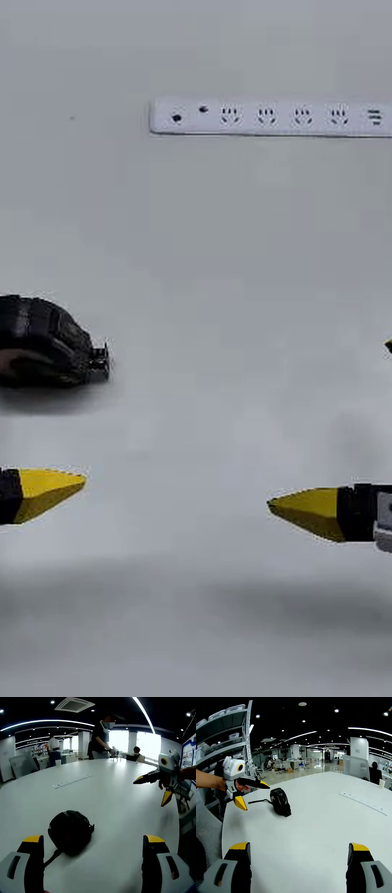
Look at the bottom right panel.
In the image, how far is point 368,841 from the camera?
145 millimetres

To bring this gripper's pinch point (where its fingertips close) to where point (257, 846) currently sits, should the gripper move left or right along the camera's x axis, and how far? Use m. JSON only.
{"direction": "left", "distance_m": 0.112}

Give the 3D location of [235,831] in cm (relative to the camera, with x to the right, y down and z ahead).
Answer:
(-20.9, 12.2, 23.3)

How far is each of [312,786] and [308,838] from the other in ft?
1.279

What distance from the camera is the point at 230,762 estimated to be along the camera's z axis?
8.38 inches

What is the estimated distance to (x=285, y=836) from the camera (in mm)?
215

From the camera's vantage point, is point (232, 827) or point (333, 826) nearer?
point (333, 826)

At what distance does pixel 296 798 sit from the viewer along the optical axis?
0.405m

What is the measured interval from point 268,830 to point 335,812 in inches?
9.37

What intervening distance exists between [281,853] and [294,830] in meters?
0.080

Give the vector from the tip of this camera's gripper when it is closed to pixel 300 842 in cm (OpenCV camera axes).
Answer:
(0.3, 4.8, 7.4)

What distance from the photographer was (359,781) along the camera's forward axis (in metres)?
0.633

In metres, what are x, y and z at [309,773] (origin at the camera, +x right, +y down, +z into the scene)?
(0.712, -1.041, 3.965)

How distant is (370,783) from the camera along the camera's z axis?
590 millimetres

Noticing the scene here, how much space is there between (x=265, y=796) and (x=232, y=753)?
106.4cm

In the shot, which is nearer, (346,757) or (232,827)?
(232,827)

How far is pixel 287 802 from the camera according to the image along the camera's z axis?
0.308 m

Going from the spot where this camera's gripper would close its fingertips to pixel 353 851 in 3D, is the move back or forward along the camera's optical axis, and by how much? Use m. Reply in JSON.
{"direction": "back", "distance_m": 0.065}

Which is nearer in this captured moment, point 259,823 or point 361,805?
point 259,823

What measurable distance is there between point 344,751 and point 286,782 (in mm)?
6294

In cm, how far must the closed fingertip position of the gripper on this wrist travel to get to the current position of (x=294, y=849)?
8.1

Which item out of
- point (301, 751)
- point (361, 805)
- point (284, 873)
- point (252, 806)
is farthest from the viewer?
point (301, 751)

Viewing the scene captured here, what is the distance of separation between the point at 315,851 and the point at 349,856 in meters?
0.129

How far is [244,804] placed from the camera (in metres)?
0.204

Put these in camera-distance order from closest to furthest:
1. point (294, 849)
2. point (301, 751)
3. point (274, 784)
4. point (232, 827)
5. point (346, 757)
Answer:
point (294, 849), point (232, 827), point (274, 784), point (346, 757), point (301, 751)

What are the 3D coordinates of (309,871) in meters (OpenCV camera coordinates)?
(0.028, 0.152, 0.121)

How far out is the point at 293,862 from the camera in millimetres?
143
